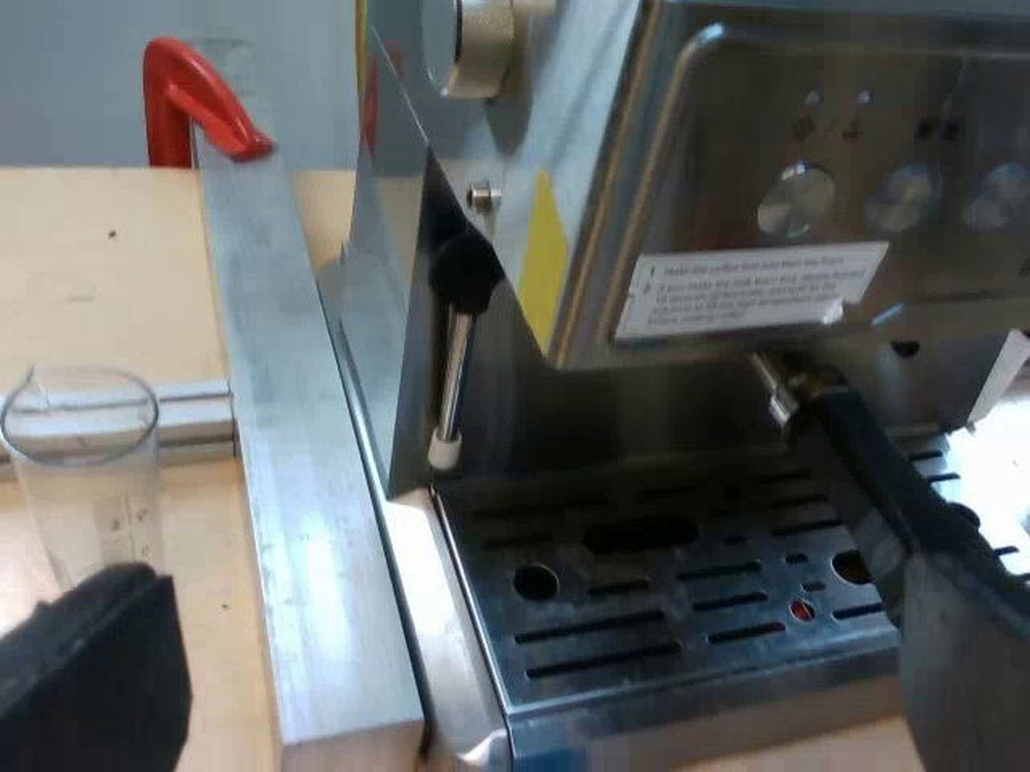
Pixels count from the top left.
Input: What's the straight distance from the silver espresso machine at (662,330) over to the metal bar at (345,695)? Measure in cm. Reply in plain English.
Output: 19.6 centimetres or so.
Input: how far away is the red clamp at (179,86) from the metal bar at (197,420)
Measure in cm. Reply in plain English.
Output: Approximately 29.2 centimetres.
